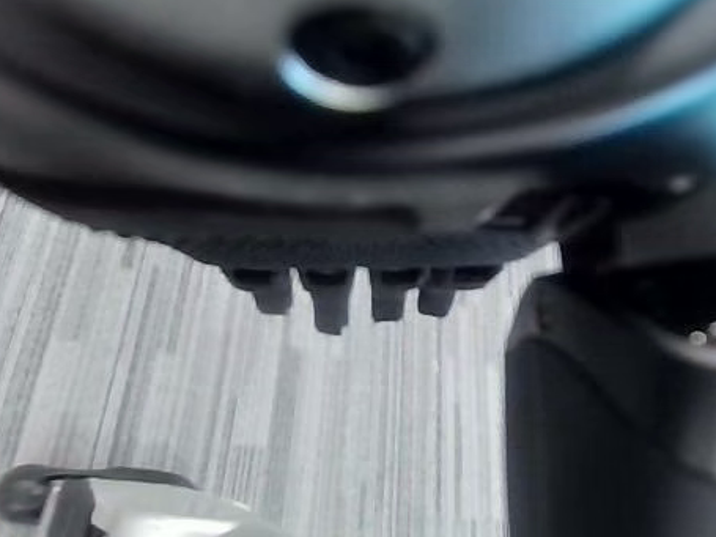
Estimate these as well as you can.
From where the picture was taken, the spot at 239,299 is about 67.0 cm away.
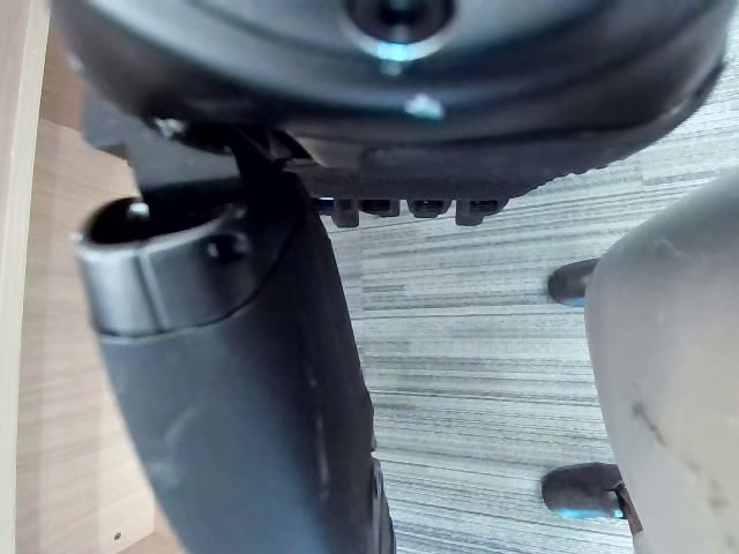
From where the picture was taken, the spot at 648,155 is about 50.4 cm away.
